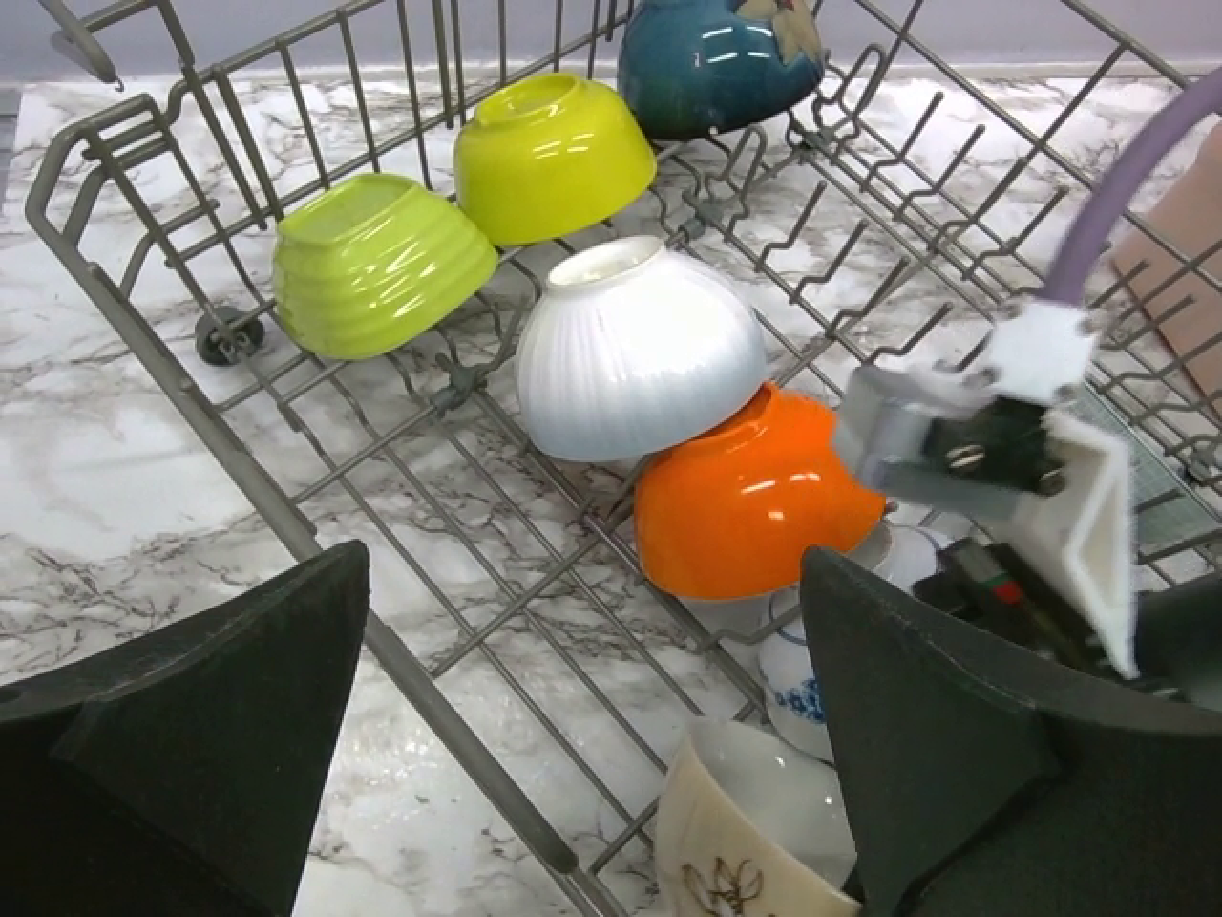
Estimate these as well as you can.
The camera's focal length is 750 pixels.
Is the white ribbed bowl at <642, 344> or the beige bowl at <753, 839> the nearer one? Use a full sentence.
For the white ribbed bowl at <642, 344> versus the beige bowl at <753, 839>, closer to the camera is the beige bowl.
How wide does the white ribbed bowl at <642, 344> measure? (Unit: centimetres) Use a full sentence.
To fit around the white ribbed bowl at <642, 344>, the fingers should spread 10.5 centimetres.
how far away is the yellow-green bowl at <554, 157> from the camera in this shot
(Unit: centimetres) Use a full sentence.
The yellow-green bowl at <554, 157> has a depth from the camera of 36.5 centimetres.
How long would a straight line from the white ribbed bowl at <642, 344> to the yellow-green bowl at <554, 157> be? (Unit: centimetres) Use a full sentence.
The white ribbed bowl at <642, 344> and the yellow-green bowl at <554, 157> sit about 12.8 centimetres from each other.
